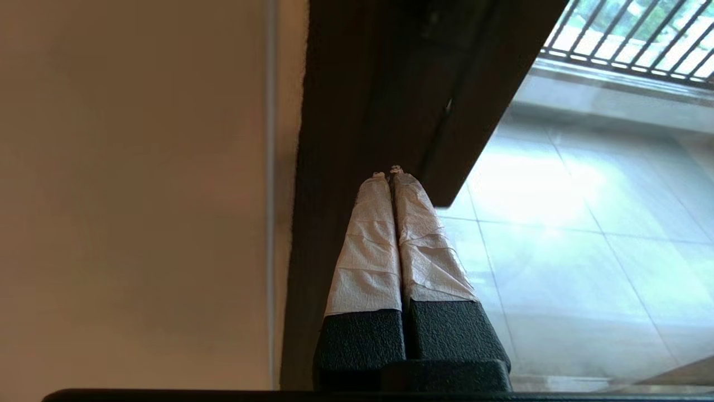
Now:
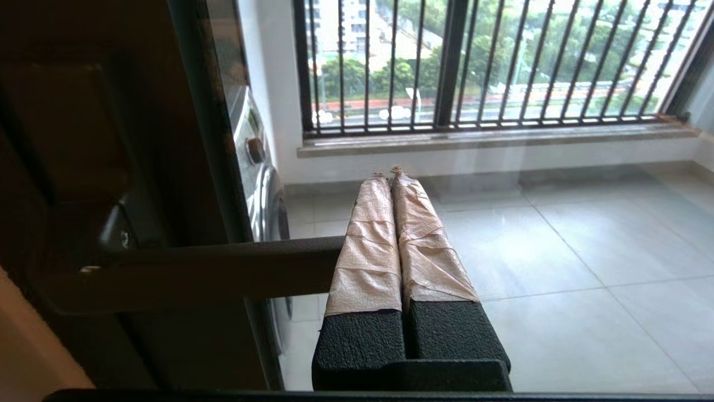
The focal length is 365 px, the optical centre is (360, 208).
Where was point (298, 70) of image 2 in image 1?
out of view
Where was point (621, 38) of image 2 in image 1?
out of view
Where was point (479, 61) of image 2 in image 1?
out of view
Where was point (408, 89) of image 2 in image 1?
out of view
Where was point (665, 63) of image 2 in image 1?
out of view
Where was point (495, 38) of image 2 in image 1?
out of view
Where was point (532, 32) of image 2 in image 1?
out of view
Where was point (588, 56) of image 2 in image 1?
out of view
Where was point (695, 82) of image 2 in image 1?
out of view
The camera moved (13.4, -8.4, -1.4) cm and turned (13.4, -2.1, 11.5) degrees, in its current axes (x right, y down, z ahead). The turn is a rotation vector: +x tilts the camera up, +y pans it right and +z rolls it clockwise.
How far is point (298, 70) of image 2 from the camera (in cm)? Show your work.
Match in image 1: out of view, so can't triangulate
Depth by eye ≈ 164.9 cm
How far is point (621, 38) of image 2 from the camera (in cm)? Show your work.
Match in image 1: out of view, so can't triangulate
Depth by eye ≈ 191.6 cm
